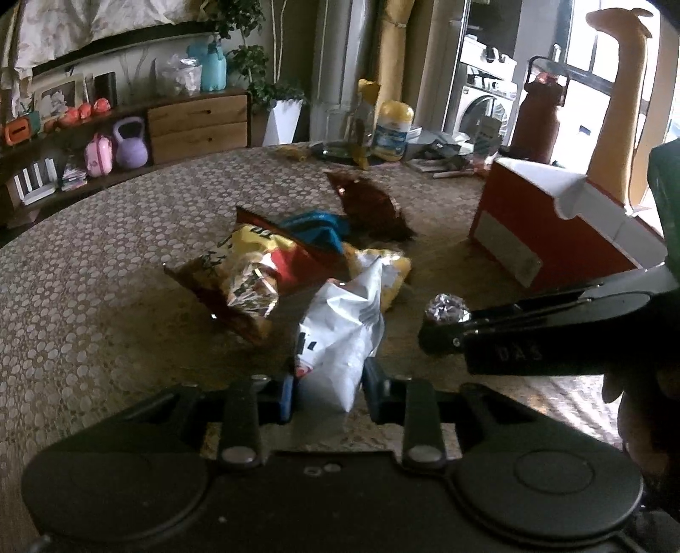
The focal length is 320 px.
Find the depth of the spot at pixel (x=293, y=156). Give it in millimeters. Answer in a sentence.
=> The range from the camera to the spot at pixel (x=293, y=156) is 505 mm.
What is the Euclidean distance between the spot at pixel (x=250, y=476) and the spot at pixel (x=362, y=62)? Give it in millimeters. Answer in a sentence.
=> The real-world distance between the spot at pixel (x=250, y=476) and the spot at pixel (x=362, y=62) is approximately 1779 mm.
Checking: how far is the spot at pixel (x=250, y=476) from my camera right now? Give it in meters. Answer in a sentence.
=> Looking through the camera, the spot at pixel (x=250, y=476) is about 0.054 m away.
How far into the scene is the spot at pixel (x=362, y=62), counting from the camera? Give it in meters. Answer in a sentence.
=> From the lens, the spot at pixel (x=362, y=62) is about 1.338 m away.
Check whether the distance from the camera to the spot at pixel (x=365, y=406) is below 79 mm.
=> No
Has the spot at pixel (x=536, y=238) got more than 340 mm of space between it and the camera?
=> No
